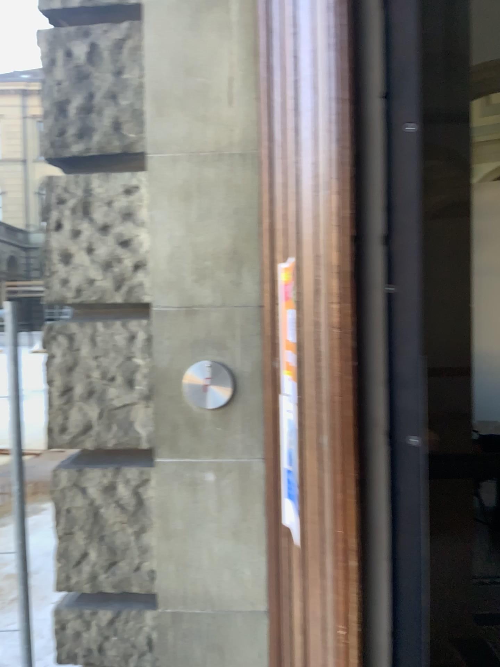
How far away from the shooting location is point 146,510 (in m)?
1.94

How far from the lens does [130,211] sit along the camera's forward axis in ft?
6.32

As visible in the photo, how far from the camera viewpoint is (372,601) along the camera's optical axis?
1.82 ft

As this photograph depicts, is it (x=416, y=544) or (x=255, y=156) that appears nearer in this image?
(x=416, y=544)

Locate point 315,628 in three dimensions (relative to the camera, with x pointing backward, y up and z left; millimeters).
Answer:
(-741, -401, -88)

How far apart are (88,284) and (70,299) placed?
0.29ft

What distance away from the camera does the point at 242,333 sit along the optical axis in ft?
6.06

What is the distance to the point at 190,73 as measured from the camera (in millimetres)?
1834

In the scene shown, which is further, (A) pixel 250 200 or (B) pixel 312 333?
(A) pixel 250 200

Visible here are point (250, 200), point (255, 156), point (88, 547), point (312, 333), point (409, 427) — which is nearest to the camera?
point (409, 427)

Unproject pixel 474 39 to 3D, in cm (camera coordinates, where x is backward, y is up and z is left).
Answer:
(-241, 124, -97)

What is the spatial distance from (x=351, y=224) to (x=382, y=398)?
0.54 ft

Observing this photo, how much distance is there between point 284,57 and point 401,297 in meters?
0.80

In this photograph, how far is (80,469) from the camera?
195 cm

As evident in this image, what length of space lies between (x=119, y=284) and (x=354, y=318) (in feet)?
5.00

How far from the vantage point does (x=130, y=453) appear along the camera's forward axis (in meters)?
1.94

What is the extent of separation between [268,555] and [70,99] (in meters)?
1.63

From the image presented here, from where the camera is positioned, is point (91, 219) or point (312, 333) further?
point (91, 219)

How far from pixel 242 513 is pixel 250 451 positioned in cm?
21

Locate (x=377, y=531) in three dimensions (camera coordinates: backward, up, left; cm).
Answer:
(-53, -20, -12)

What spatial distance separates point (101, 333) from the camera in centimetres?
194

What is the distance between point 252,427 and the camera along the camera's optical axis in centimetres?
184

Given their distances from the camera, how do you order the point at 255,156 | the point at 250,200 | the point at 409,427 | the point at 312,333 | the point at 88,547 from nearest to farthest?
1. the point at 409,427
2. the point at 312,333
3. the point at 255,156
4. the point at 250,200
5. the point at 88,547
